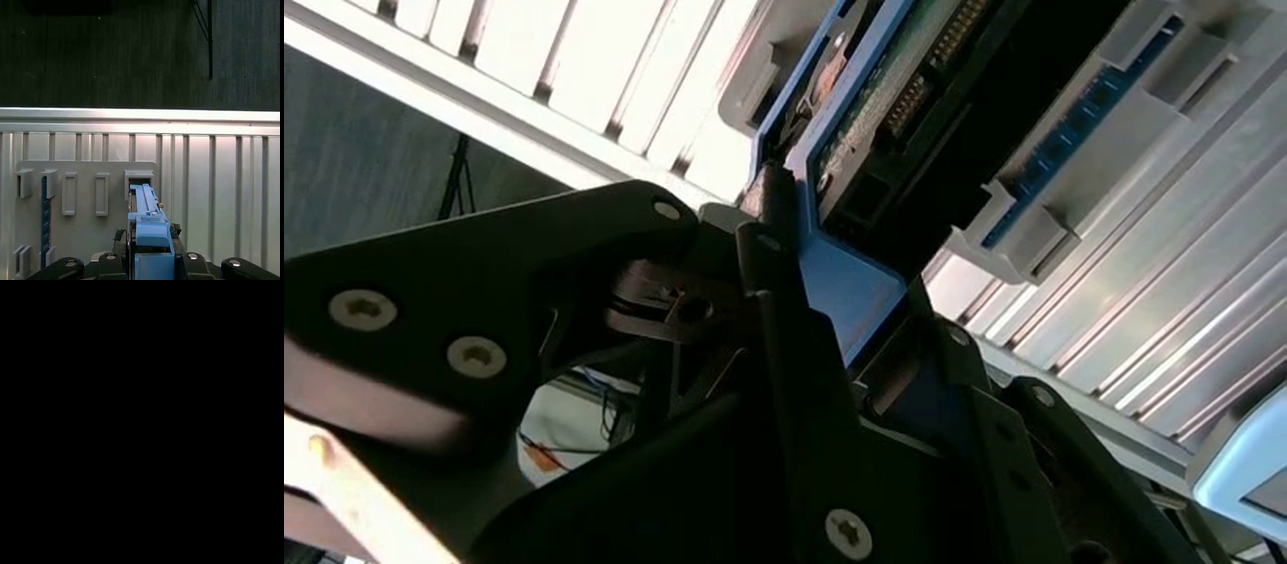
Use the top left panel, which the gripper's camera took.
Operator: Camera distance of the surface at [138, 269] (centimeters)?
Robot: Estimated at 12.0 cm.
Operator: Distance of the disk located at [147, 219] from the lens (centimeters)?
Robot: Depth: 14.9 cm.
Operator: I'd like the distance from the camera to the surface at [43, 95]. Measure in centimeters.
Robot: I'd estimate 114.8 cm.
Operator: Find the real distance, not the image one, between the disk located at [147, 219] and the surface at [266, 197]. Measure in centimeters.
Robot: It comes to 27.4 cm.
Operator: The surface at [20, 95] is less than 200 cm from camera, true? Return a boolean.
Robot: True
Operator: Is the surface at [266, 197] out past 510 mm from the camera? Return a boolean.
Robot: False
